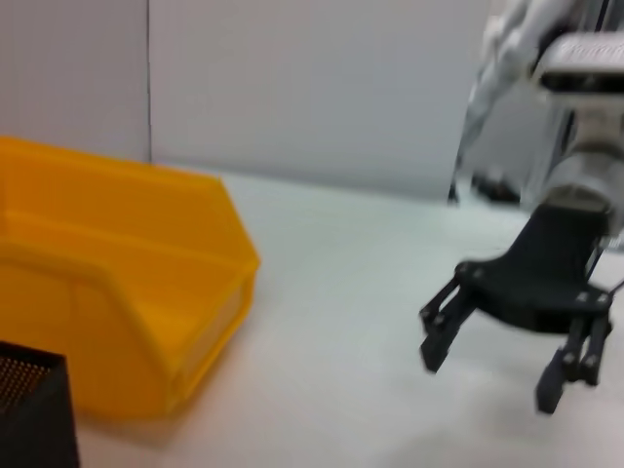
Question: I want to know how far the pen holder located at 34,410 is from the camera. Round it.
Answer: Approximately 0.23 meters.

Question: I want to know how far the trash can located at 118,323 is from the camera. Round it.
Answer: Approximately 0.31 meters.

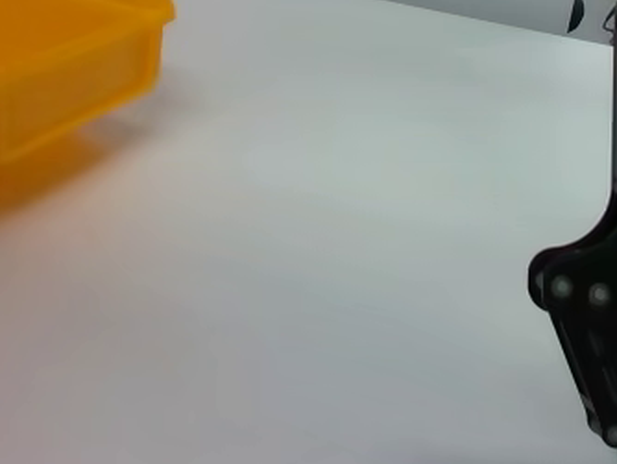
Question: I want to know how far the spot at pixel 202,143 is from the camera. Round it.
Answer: Approximately 0.52 meters.

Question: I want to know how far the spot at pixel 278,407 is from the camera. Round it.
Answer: Approximately 0.35 meters.

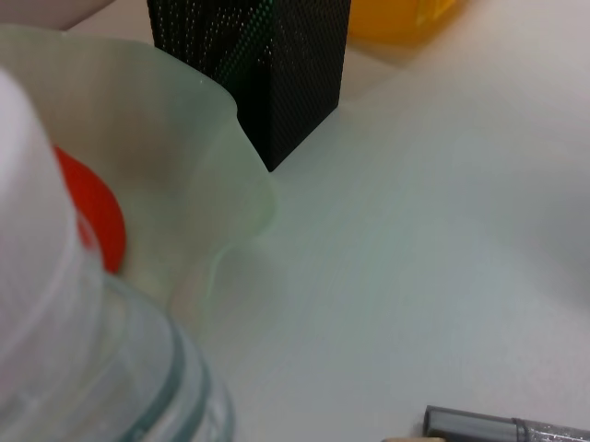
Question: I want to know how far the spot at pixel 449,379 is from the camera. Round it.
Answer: Approximately 0.22 meters.

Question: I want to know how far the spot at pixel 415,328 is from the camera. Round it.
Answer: Approximately 0.24 meters.

